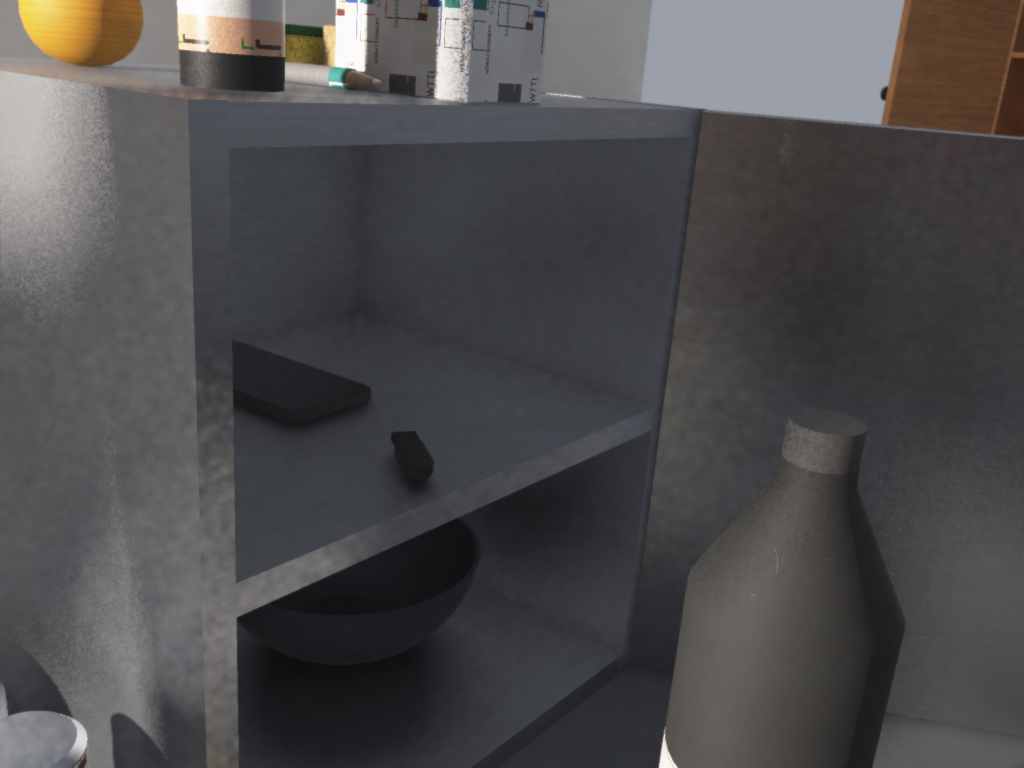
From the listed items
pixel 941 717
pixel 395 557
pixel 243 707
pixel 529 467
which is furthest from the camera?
pixel 395 557

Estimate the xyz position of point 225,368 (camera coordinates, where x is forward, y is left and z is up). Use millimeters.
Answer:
(383, 112, 6)

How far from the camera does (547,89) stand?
5344mm

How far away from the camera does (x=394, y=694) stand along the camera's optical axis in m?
0.671

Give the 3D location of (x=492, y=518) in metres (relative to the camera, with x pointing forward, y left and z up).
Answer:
(0.795, 0.016, -0.109)

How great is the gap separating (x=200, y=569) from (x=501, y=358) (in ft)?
1.263

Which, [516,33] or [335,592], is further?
[335,592]

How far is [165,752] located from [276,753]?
0.164 metres

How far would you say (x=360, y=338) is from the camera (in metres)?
0.777

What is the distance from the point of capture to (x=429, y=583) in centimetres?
77.1

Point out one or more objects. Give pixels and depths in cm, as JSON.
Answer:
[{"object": "bottle", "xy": [789, 620], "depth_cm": 37.0}, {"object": "phone", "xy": [290, 386], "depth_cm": 63.4}]

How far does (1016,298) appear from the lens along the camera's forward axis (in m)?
0.613

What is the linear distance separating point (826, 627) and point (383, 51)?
0.345 meters

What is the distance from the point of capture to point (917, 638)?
0.694m

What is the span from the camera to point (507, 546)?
2.594 ft

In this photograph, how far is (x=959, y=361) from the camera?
63.2 centimetres

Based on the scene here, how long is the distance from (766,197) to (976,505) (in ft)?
0.829

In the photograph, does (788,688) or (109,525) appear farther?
(109,525)
